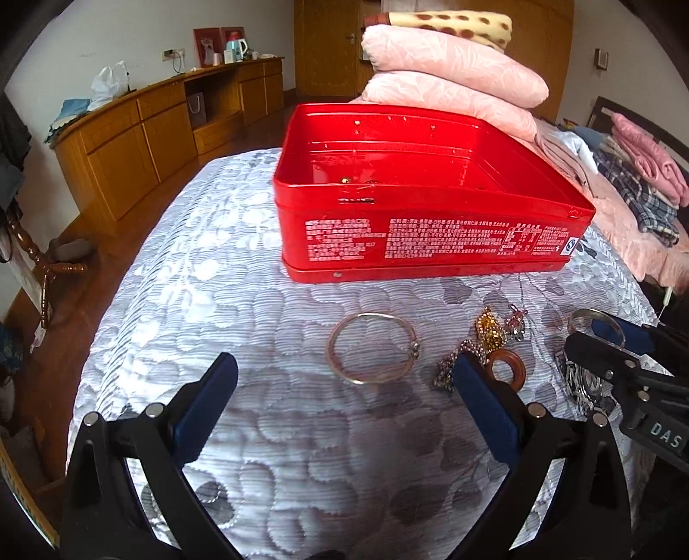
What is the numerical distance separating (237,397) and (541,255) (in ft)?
0.750

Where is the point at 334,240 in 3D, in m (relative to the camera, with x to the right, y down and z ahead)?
(-0.006, -0.023, 0.143)

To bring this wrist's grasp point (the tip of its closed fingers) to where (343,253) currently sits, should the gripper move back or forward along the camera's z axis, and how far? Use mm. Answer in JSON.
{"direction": "forward", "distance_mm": 20}

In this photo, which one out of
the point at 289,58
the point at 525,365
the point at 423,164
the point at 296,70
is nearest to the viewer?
the point at 525,365

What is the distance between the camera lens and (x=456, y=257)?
0.160 m

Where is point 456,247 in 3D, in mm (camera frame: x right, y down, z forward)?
(68, -22, 154)

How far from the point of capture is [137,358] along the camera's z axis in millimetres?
123

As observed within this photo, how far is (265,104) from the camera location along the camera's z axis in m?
2.002

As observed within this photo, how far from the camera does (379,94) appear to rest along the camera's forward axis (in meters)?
0.725

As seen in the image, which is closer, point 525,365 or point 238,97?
point 525,365

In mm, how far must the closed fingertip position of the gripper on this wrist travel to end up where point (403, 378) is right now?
33

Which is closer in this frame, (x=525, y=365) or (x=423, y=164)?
(x=525, y=365)

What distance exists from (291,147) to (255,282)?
106mm

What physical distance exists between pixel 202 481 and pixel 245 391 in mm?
55

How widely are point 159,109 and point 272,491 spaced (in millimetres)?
1724

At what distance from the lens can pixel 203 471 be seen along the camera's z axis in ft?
0.290

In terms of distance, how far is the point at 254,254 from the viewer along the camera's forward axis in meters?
0.184

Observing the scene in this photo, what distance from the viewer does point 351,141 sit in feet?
1.000

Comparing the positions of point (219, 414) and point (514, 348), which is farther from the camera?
point (514, 348)

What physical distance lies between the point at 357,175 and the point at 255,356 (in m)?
0.226

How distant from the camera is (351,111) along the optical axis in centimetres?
27.6

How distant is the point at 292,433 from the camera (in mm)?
108

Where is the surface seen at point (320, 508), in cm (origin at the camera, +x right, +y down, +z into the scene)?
(-1.2, 9.8, 8.4)

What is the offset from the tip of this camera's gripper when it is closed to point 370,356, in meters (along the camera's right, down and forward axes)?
(0.013, 0.004, 0.006)

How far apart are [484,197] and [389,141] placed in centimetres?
22.9

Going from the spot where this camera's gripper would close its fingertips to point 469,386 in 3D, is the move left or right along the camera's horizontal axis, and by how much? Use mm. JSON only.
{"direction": "right", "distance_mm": 49}

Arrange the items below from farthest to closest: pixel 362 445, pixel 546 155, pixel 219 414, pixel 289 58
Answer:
pixel 289 58 > pixel 546 155 > pixel 362 445 > pixel 219 414
